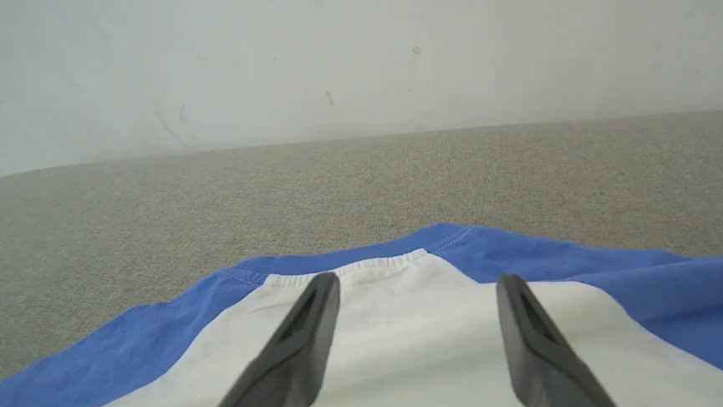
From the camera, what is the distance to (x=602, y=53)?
42.8cm

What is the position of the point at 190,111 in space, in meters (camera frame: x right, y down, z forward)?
(-0.238, -0.127, 0.623)

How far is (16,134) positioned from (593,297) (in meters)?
0.89

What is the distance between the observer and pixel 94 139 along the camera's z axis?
27.81 inches

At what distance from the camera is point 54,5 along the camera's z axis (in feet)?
1.86

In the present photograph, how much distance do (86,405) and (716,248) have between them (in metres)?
0.37

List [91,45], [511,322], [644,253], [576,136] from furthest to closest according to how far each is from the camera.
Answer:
[91,45], [576,136], [644,253], [511,322]

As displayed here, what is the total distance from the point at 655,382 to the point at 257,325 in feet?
0.65

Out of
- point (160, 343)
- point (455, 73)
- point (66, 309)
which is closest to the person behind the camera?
point (160, 343)

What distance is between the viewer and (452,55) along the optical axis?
0.47m

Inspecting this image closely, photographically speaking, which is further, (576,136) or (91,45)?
(91,45)

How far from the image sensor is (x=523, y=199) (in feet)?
0.94

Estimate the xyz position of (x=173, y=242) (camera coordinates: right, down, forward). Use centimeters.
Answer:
(-14.4, 3.1, 33.7)

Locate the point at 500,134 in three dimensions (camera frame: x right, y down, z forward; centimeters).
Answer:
(12.8, -6.4, 37.6)

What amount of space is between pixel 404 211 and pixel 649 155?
0.657 ft

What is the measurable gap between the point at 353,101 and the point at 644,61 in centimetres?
34.0

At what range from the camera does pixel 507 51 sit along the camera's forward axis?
1.489 feet

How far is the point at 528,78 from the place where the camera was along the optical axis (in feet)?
1.52

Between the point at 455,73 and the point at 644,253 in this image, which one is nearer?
the point at 644,253

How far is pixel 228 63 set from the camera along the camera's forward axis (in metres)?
0.56

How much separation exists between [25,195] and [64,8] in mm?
241

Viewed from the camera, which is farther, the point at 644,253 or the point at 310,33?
the point at 310,33

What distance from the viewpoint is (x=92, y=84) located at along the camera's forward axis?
63.5 cm
